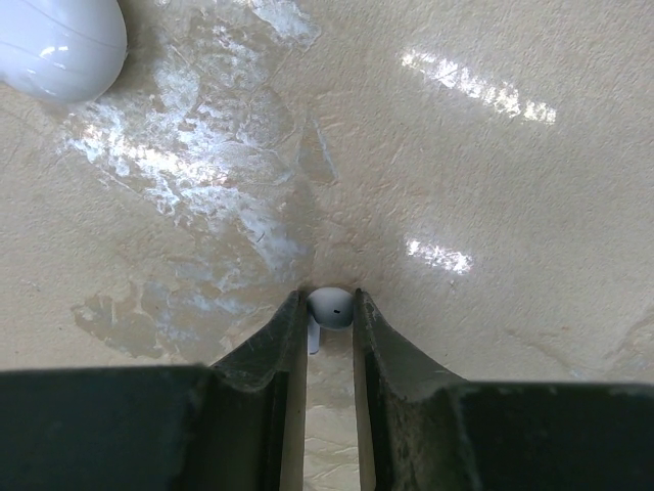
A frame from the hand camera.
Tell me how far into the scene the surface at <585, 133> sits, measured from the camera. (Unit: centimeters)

Around 12.4 cm

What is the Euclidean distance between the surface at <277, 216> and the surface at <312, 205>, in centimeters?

Around 1.3 cm

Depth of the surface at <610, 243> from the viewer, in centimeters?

Around 13.9 cm

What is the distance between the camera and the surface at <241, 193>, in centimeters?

Around 13.6 cm

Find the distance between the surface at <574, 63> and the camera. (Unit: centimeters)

Around 11.7 cm

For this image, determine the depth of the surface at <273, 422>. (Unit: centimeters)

Around 4.9 cm

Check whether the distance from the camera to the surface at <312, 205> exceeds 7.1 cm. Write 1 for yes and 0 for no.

1

